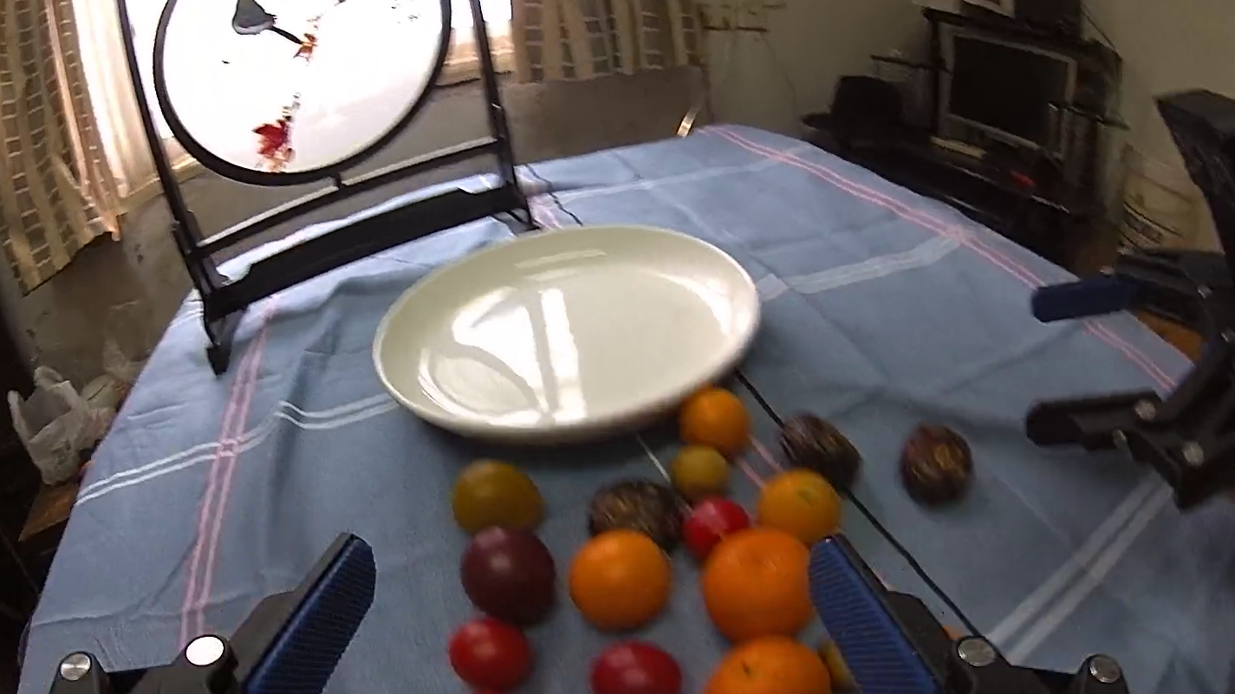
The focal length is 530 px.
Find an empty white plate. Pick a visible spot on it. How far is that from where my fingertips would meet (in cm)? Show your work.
Where the fingertips would meet: at (588, 530), depth ≈ 13.1 cm
Empty white plate: at (572, 334), depth ≈ 36.6 cm
Ahead = object depth - fingertip depth = 36.6 - 13.1 = 23.5 cm
Right of the fingertips ≈ -1.2 cm
Down from the fingertips ≈ -7.5 cm
Total distance = sqrt(ahead^2 + right^2 + down^2) = sqrt(23.5^2 + (-1.2)^2 + (-7.5)^2) = 24.7 cm
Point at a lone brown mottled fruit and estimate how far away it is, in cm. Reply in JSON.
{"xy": [936, 463], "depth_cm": 21.5}
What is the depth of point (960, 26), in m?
0.974
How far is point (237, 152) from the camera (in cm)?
38.1
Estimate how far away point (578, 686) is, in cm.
18.0
